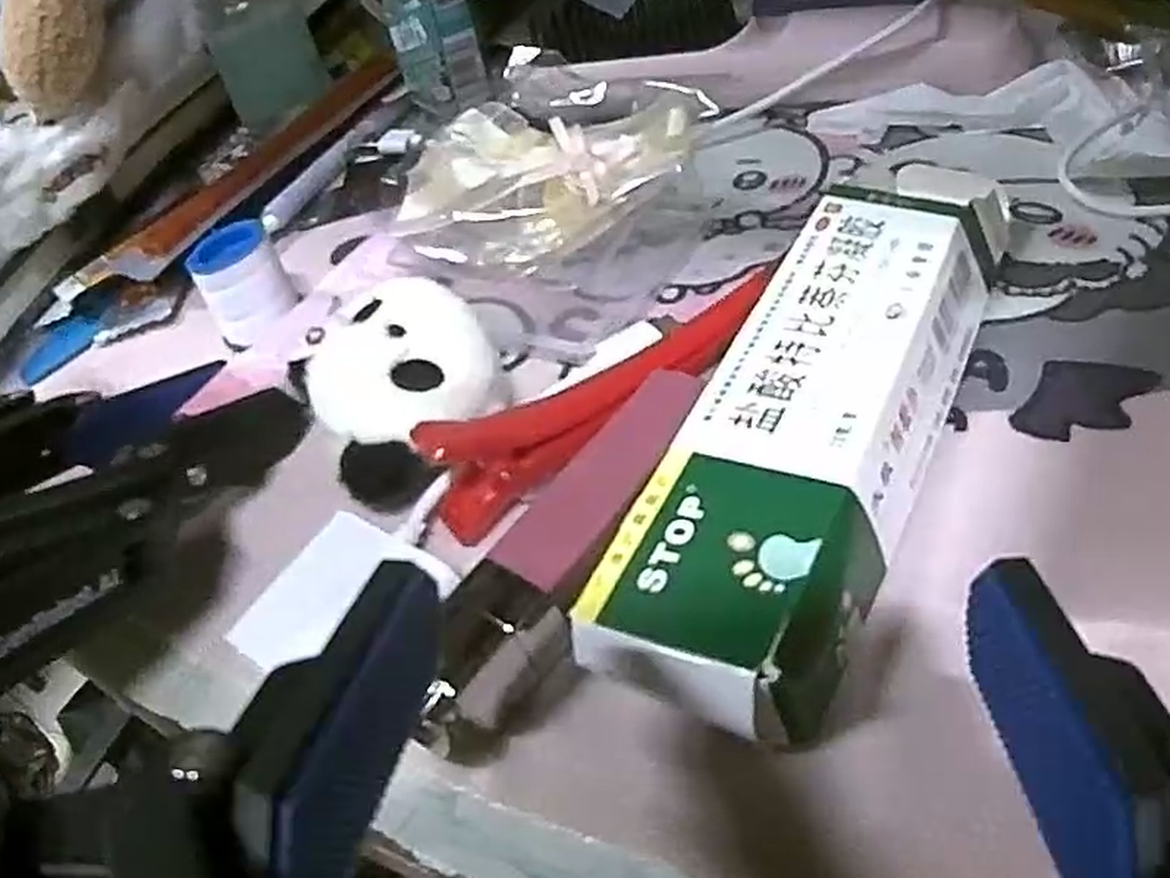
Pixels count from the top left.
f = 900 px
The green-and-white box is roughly 4.8 centimeters across.
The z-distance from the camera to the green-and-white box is 16.6 centimeters.
